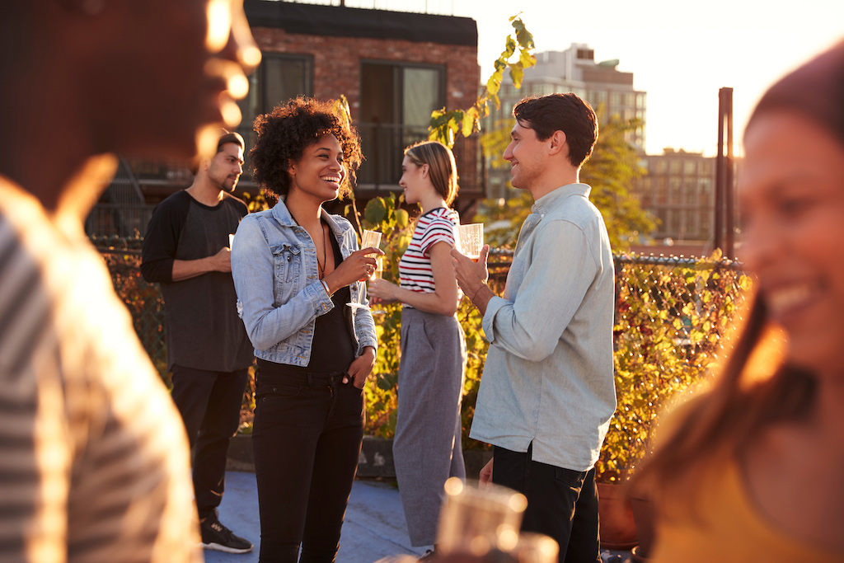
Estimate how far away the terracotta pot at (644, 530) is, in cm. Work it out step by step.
Opposite edges: (635, 496), (642, 562)
Physical span ≈ 32.9 cm
Apparent span = √((642 − 635)² + (562 − 496)²) = 66 px
Focal length ≈ 750 px
Distance = focal length × physical span / apparent span = 750 × 32.9 / 66 = 373.9 cm
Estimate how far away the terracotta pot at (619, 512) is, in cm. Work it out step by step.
Opposite edges: (615, 483), (619, 550)
Physical span ≈ 36.0 cm
Apparent span = √((619 − 615)² + (550 − 483)²) = 67 px
Distance = focal length × physical span / apparent span = 750 × 36.0 / 67 = 403.0 cm
